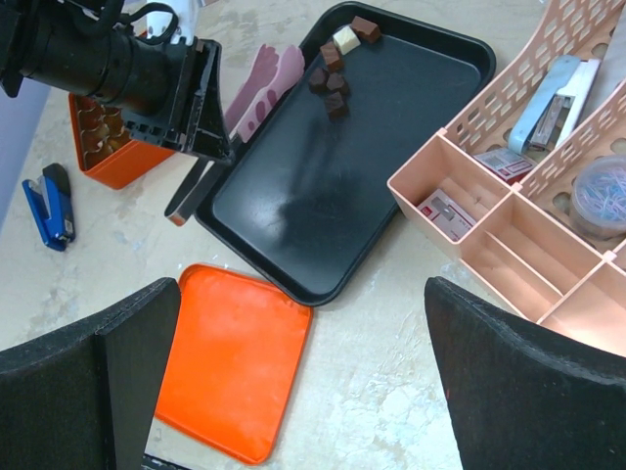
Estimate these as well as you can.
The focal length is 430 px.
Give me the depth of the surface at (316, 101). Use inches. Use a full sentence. The camera sees the surface at (316, 101) at a depth of 21.5 inches.
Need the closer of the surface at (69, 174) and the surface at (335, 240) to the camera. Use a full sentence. Of the surface at (69, 174) and the surface at (335, 240), nearest the camera position is the surface at (335, 240).
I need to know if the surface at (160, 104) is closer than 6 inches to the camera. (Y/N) N
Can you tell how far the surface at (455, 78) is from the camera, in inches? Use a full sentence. Seen from the camera, the surface at (455, 78) lies at a depth of 18.9 inches.
